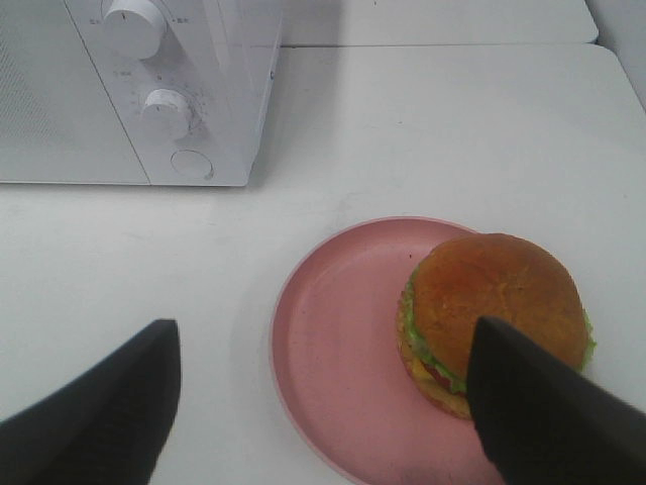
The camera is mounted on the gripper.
Seen from the wrist camera, the burger @ (495, 304) is offset from the fingertips by ten centimetres right.
The gripper's remaining advance to be level with the burger @ (495, 304) is fifteen centimetres.
